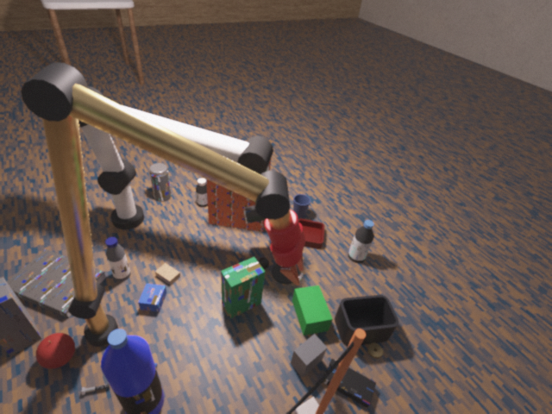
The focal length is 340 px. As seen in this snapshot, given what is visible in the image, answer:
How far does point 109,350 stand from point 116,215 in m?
0.696

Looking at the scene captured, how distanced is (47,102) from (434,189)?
1543mm

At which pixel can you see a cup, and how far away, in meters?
[301, 208], 1.287 meters

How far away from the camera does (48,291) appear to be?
964 mm

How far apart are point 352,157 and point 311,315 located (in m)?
1.004

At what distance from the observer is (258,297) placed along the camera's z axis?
39.34 inches

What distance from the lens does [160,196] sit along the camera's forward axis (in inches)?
51.72

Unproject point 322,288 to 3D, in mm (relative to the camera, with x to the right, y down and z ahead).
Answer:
(150, 265, 1094)

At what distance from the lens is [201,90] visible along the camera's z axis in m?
2.162

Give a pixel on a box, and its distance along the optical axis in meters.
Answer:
(153, 297), 0.967 meters

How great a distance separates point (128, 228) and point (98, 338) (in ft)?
1.407

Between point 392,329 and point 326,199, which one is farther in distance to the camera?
point 326,199

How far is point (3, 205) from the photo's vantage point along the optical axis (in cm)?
123.6

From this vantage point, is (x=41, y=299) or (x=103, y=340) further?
(x=41, y=299)

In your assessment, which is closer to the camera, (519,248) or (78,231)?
(78,231)

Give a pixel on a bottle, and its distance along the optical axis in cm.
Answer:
(132, 373), 62.0 cm

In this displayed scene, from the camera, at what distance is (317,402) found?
32.89 inches

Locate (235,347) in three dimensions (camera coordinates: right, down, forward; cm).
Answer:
(-11.2, 38.4, 92.0)

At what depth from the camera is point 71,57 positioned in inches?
93.70

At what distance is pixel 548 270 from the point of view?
1.254 metres
